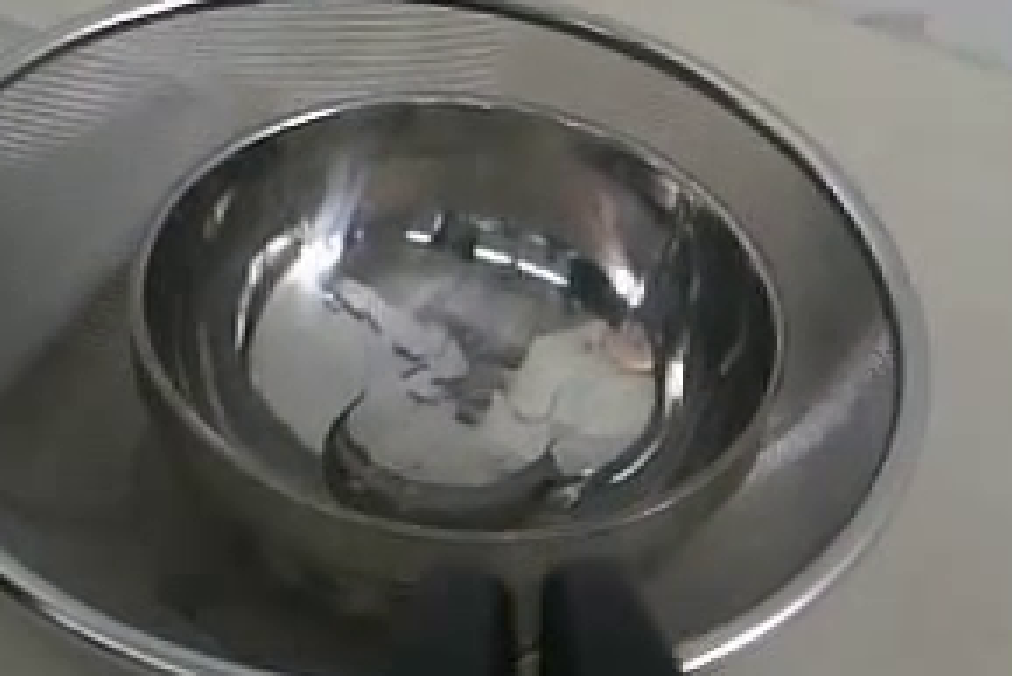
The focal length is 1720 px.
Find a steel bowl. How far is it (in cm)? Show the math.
Pixel: (456, 330)
Edges: (134, 349), (778, 362)
Size in the image = √((778 - 134)² + (362 - 349)²) = 644 px
Physical size ≈ 14.1 cm
Distance = focal length · physical size / size in the image = 1720 · 14.1 / 644 = 37.7 cm
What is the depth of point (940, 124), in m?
0.581
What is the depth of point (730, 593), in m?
0.334
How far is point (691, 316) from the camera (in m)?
0.412
